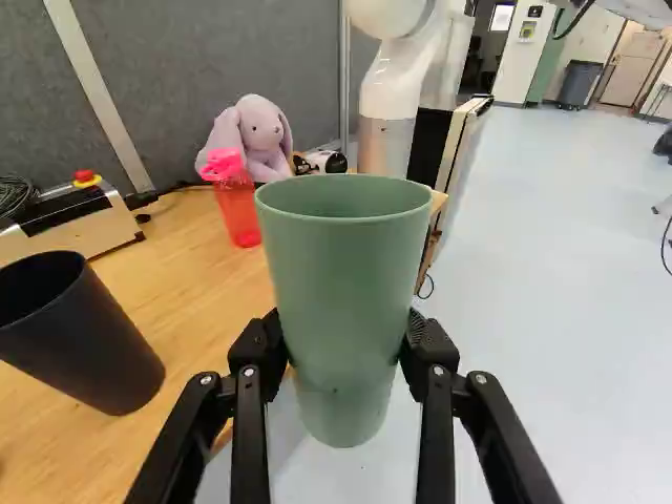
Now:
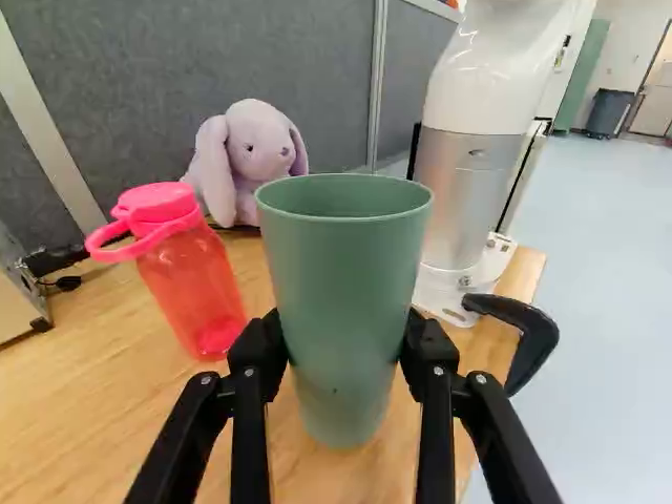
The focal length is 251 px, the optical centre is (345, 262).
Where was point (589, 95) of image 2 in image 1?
[561, 66]
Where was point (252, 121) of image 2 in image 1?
[255, 111]
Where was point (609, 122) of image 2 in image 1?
[579, 93]
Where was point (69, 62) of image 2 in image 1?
[125, 69]
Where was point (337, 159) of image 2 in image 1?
[315, 134]
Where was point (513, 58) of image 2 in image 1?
[400, 77]
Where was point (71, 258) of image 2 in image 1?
[148, 200]
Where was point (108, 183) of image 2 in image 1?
[152, 154]
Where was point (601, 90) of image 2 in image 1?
[572, 62]
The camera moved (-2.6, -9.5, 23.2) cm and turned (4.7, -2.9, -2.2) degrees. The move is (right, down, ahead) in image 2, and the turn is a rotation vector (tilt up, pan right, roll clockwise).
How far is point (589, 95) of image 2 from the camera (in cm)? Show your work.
Match in image 1: (561, 66)
Lens distortion: too large to triangulate
Estimated depth ≈ 490.9 cm
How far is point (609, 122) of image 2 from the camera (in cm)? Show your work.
Match in image 1: (579, 93)
Lens distortion: too large to triangulate
Estimated depth ≈ 484.8 cm
